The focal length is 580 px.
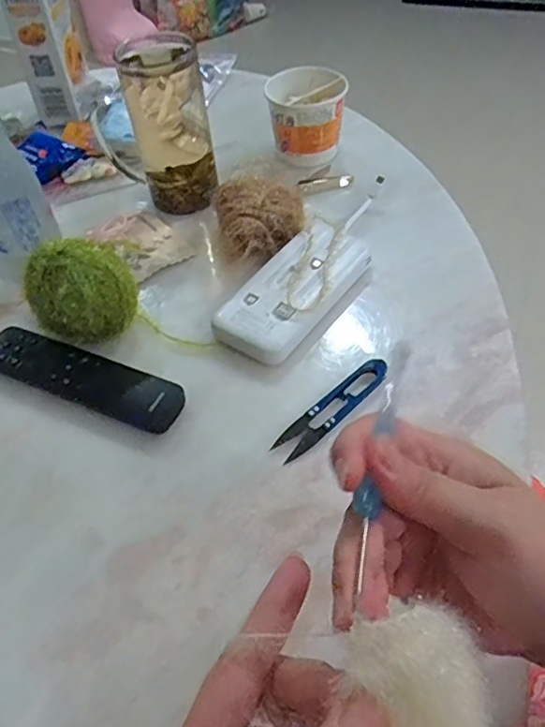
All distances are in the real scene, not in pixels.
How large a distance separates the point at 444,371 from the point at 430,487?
20.8 cm

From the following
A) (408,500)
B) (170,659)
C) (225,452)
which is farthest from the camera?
(225,452)

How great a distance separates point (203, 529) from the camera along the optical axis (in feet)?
1.144

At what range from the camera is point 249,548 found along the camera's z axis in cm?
34.0

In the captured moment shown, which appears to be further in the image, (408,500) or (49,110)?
(49,110)

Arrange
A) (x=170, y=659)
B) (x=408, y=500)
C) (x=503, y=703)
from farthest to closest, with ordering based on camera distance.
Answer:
(x=170, y=659) > (x=503, y=703) > (x=408, y=500)

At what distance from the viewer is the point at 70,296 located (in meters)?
0.405

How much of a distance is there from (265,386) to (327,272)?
111 mm

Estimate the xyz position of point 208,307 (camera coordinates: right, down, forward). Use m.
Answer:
(-0.053, -0.046, 0.473)

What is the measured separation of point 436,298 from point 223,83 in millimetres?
455

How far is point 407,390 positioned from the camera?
407 millimetres

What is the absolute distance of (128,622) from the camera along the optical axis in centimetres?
31.7

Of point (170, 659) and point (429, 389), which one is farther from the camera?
point (429, 389)

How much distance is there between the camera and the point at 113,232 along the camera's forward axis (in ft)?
1.761

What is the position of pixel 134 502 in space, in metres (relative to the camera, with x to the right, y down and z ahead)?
(-0.087, 0.088, 0.363)

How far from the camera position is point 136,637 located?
312mm

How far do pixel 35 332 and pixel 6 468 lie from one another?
118 mm

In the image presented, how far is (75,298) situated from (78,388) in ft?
0.215

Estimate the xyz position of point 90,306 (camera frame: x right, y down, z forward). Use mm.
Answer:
(-130, -41, 412)

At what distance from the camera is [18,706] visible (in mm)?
296

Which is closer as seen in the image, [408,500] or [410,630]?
[410,630]

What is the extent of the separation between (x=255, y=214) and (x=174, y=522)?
26.7 cm

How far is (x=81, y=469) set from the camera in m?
0.384
